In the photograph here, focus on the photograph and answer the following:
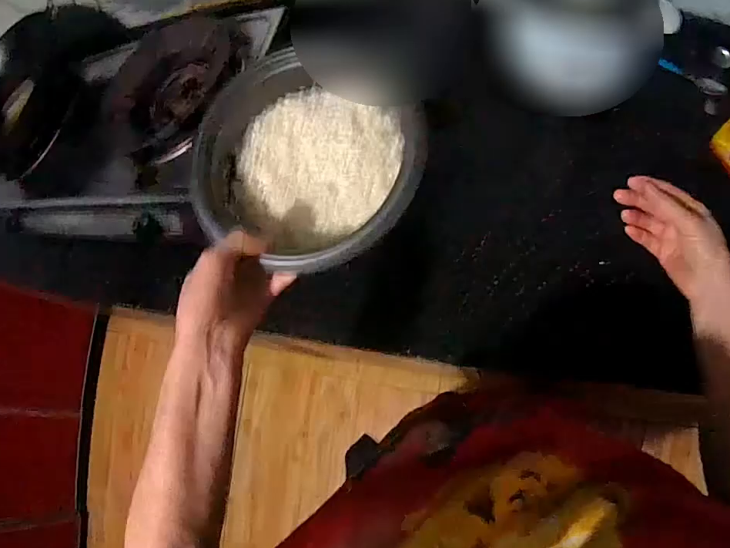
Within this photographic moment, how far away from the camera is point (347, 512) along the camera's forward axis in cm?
23.6

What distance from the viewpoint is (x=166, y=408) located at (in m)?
0.306

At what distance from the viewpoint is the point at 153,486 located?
29.1cm

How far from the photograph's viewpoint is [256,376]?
1.381 m

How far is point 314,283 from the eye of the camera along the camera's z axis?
57.6 cm

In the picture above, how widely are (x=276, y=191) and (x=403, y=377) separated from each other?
958mm

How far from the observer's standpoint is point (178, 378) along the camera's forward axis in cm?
31.2

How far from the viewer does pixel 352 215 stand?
16.15 inches

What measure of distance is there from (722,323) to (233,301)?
0.396m

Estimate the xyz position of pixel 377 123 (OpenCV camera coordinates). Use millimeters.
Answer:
(10, -138, 421)

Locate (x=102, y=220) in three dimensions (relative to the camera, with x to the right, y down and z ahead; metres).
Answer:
(-0.393, -0.086, 0.631)

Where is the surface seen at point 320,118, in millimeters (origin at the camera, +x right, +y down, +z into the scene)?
(-43, -146, 427)

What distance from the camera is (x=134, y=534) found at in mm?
282

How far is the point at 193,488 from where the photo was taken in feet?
0.981
